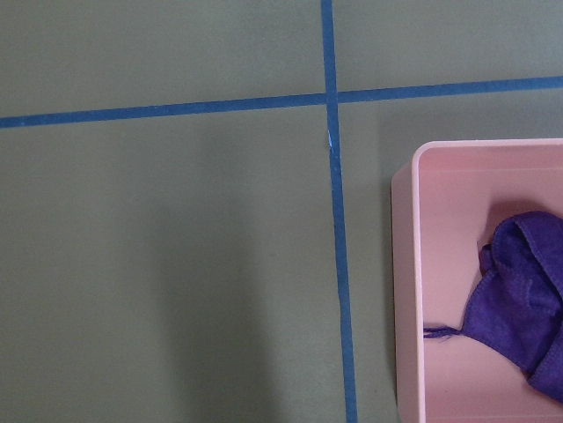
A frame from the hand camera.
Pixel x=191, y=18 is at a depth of 14.8in.
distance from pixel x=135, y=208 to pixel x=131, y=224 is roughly 0.6in
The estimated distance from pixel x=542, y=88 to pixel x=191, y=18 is 12.8in.
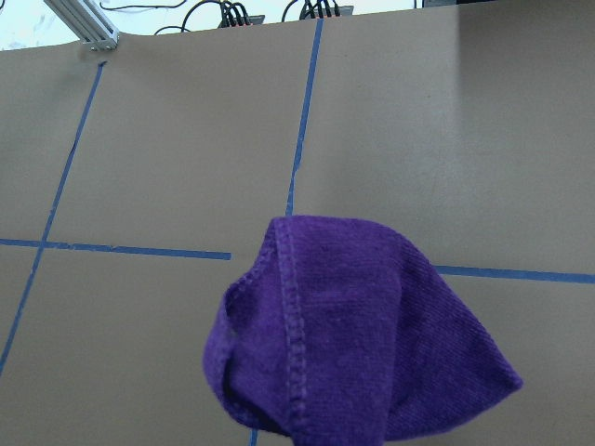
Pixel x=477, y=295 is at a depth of 19.1in.
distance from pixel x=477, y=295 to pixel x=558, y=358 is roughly 3.9in
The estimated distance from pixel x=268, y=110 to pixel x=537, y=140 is 14.5in.
